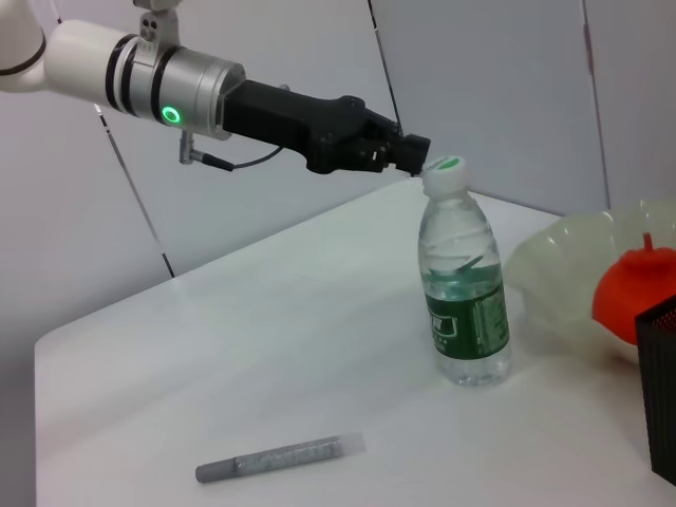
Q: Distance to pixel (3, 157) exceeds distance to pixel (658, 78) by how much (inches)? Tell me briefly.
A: Looks like 10 inches.
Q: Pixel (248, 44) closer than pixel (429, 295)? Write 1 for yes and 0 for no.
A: 0
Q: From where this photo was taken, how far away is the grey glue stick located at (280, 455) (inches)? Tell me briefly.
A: It's roughly 19 inches from the lens.
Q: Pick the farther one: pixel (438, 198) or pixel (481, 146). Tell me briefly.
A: Looks like pixel (481, 146).
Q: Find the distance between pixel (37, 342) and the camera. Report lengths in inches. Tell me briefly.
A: I'd estimate 32 inches.
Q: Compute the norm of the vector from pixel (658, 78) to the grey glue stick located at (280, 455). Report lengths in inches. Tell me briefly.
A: Approximately 17 inches.
